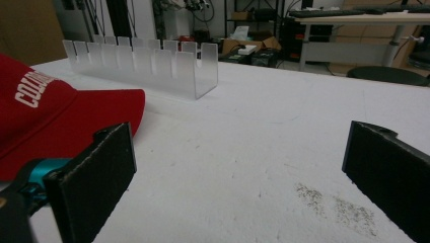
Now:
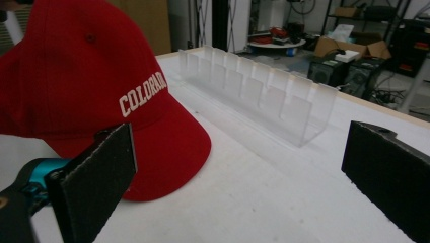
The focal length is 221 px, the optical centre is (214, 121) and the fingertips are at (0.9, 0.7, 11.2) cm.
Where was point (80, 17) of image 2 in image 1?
out of view
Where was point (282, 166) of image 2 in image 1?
[180, 115]
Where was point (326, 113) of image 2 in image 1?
[214, 73]
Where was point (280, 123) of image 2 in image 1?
[175, 85]
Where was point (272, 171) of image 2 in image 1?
[170, 120]
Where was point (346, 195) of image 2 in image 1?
[236, 122]
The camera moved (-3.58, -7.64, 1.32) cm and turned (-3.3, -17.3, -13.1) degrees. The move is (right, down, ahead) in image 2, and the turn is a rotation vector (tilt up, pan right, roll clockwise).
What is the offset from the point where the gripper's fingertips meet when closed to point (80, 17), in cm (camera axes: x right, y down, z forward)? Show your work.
In image 1: out of view, so can't triangulate
Depth by eye ≈ 18.4 cm
Right of the camera = (x - centre x) * depth / focal length = (80 - 214) * 18.4 / 221 = -11.2 cm
Down from the camera = (y - centre y) * depth / focal length = (17 - 121) * 18.4 / 221 = -8.7 cm
Offset = (right, down, depth) - fingertips = (-11.2, -8.7, 18.4) - (0.9, 0.7, 11.2) = (-12.1, -9.4, 7.2) cm
Would closing now pinch that exact spot? no
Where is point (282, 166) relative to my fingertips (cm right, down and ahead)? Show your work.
In image 1: (180, 115)
Lens distortion: small
Corrected for the turn = (180, 115) rotated by (3.3, 17.3, 13.1) degrees = (250, 102)
Disparity in y = 102 - 166 = -64 px
Pixels from centre = 102 - 121 = -19 px
Depth = (focal length * move down - pixels from centre * move ahead) / disparity = (221 * (-7.64) - (-19) * 1.32) / (-64) = (-1688.44 - (-25.08)) / (-64) = -1663.36 / (-64) = 26.0 cm
Right of the camera = (x - centre x) * depth / focal length = (282 - 214) * 26.0 / 221 = 8.0 cm
Down from the camera = (y - centre y) * depth / focal length = (166 - 121) * 26.0 / 221 = 5.3 cm
Offset = (right, down, depth) - fingertips = (8.0, 5.3, 26.0) - (0.9, 0.7, 11.2) = (7.1, 4.6, 14.8) cm
Would closing now pinch that exact spot? no
